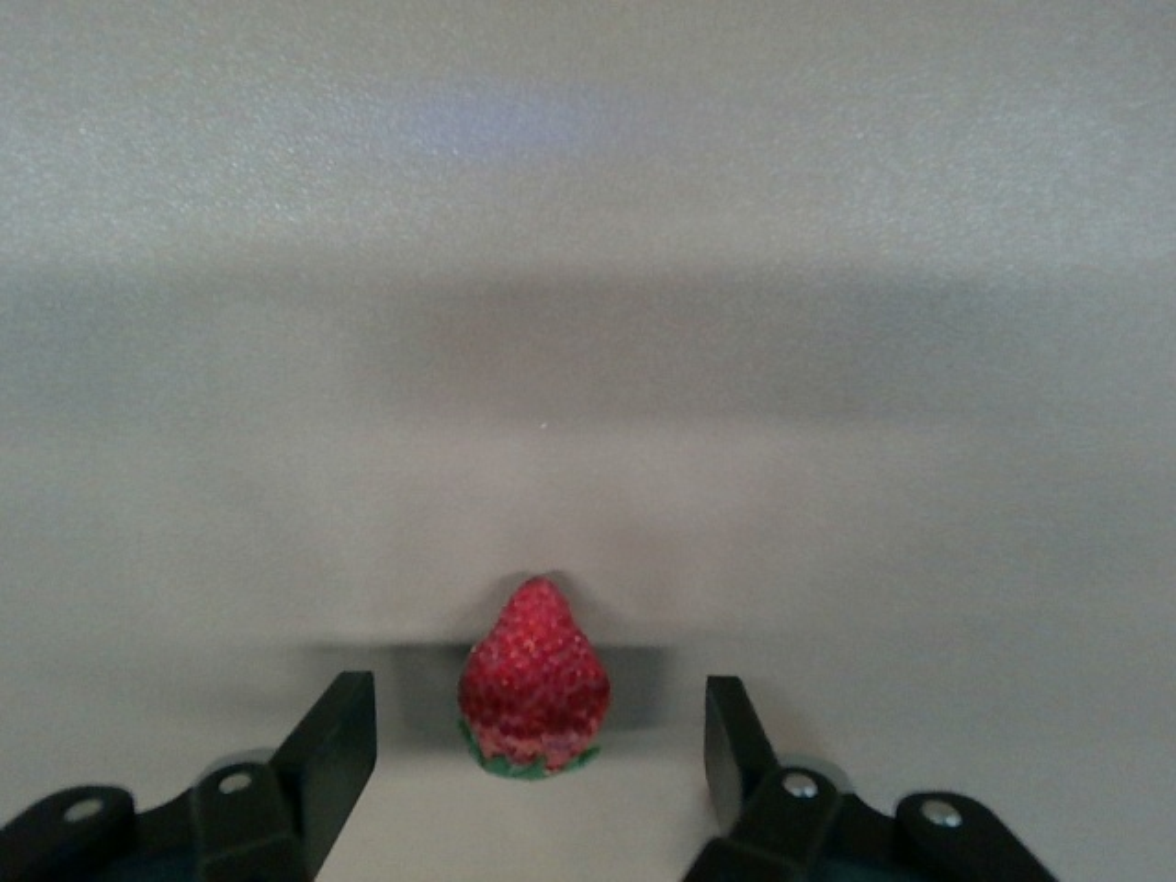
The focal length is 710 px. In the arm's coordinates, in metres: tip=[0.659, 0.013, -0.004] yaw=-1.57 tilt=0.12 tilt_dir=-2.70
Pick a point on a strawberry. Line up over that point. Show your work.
Strawberry: at (533, 693)
Going straight down, the gripper lands at: (545, 702)
Error right in the image ≈ -0.001 m
Error up in the image ≈ 0.017 m
Image right, in the arm's axes = (cos(yaw), sin(yaw)) = (cos(-1.57), sin(-1.57)) = (0.001, -1.000)
Image up, in the arm's axes = (-sin(yaw), cos(yaw)) = (1.000, 0.001)
Move = error right · image right + error up · image up = -0.001 · (0.001, -1.000) + 0.017 · (1.000, 0.001) = (0.017, 0.001) m
Target = tip + move = (0.659, 0.013) + (0.017, 0.001) = (0.676, 0.014) m
Length of the move = √(0.017² + 0.001²) = 0.017 m
Lined up to begin with (within 0.02 m)? 0.017 < 0.02, so yes
